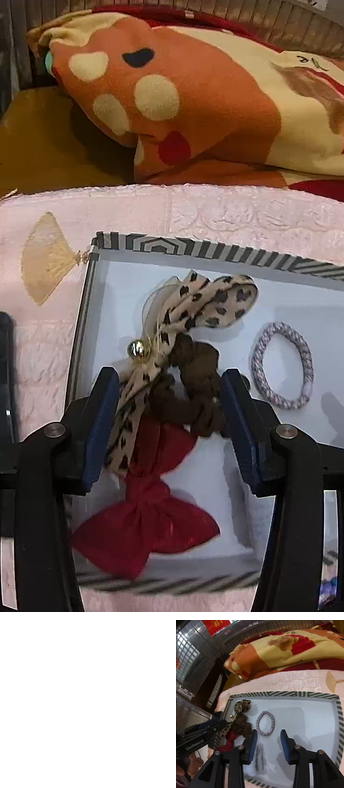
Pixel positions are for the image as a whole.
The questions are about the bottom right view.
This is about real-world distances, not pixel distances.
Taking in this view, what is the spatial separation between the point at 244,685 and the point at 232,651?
0.385 metres

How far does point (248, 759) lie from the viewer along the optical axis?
63 mm

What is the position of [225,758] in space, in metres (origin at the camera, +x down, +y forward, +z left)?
(0.055, 0.063, 0.038)

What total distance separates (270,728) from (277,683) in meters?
0.130

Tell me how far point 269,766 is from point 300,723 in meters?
0.128

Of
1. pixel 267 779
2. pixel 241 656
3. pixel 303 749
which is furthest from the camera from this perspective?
pixel 241 656

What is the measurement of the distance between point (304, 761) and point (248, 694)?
0.217 m

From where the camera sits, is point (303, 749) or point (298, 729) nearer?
point (303, 749)

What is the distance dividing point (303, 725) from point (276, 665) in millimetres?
193

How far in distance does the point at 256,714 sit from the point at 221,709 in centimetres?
17.6

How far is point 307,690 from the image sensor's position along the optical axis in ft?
0.627

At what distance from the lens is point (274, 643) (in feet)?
0.629

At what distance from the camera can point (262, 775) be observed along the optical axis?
0.443ft

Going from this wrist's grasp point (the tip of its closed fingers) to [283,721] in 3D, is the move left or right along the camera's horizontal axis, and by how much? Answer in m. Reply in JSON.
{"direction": "right", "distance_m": 0.044}

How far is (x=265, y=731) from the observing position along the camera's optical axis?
0.190 m

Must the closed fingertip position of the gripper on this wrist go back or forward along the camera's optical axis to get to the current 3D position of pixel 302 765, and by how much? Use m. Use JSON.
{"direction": "back", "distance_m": 0.081}

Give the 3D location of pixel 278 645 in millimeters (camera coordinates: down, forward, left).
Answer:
(-173, 182, -49)

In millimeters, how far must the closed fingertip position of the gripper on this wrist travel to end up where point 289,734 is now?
68

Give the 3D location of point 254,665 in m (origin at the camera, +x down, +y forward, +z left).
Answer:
(-0.122, 0.233, 0.018)

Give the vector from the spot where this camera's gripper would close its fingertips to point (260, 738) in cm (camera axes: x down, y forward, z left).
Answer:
(3.8, 6.3, 1.4)

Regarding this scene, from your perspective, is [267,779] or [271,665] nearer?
[267,779]

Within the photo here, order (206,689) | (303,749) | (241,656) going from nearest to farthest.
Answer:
(303,749) < (241,656) < (206,689)

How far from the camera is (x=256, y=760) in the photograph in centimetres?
14.0

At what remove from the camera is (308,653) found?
0.543 ft

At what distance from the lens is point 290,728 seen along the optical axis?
0.546 ft

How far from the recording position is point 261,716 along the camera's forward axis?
214 mm

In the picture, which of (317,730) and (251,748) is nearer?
(251,748)
